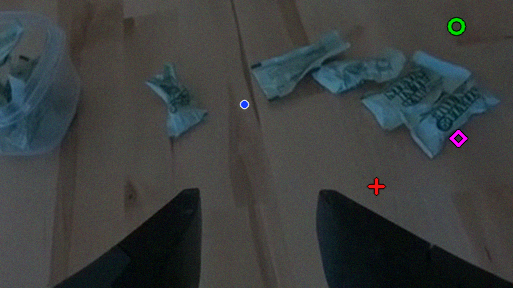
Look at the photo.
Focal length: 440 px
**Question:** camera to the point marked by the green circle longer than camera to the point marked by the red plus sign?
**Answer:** yes

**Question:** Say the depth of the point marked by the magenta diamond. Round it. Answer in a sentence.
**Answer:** The point marked by the magenta diamond has a depth from the camera of 10 in.

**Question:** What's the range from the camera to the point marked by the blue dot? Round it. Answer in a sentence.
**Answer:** The photo places the point marked by the blue dot at a depth of 11 in.

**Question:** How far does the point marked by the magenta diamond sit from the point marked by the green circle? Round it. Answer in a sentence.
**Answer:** distance from the point marked by the green circle to the point marked by the magenta diamond is roughly 3 in

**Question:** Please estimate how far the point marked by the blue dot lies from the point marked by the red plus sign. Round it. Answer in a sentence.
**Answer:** From the point marked by the blue dot to the point marked by the red plus sign it is 4 in.

